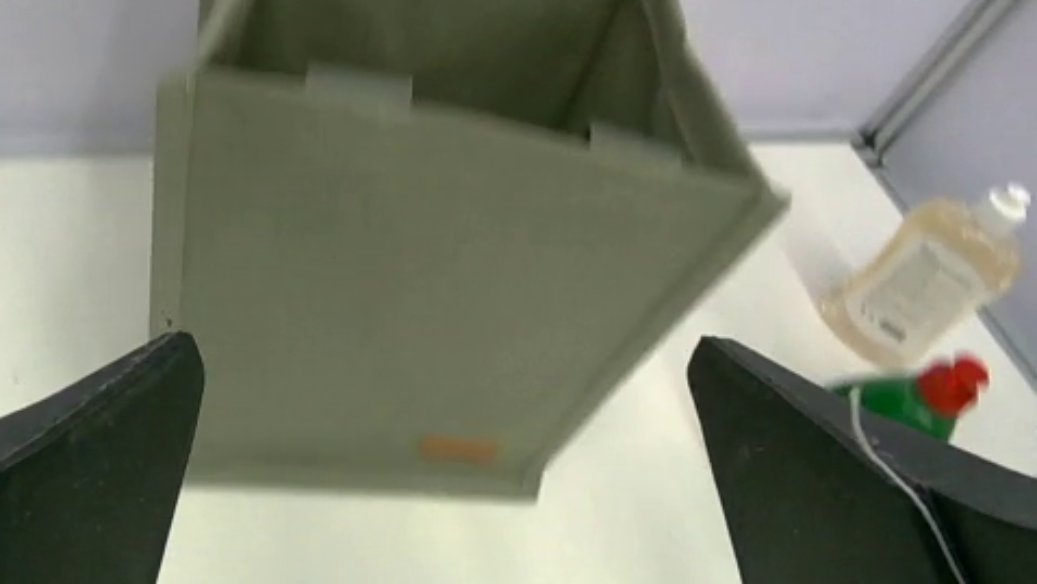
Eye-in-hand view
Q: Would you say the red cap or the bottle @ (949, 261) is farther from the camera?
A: the bottle
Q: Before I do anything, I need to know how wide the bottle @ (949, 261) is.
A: 84mm
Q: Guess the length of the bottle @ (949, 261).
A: 185mm
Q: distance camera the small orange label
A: 519mm
